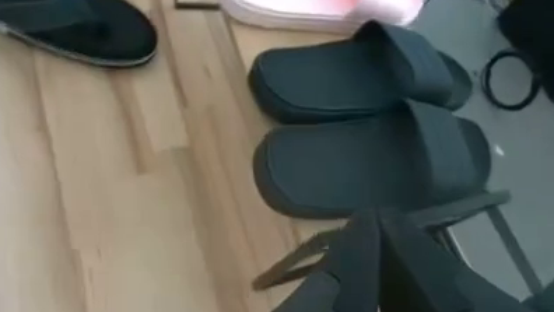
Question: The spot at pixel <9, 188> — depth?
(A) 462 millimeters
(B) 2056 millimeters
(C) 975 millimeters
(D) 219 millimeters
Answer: (A)

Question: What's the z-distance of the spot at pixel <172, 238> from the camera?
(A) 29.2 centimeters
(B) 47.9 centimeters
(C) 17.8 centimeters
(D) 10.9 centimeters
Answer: (B)

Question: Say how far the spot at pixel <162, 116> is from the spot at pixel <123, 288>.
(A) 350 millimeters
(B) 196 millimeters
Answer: (B)

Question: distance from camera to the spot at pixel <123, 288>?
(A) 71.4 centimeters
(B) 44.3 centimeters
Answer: (B)

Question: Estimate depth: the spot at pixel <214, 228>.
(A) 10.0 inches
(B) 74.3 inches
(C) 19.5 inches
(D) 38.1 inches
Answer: (C)

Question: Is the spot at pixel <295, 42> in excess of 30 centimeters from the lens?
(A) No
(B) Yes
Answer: (B)

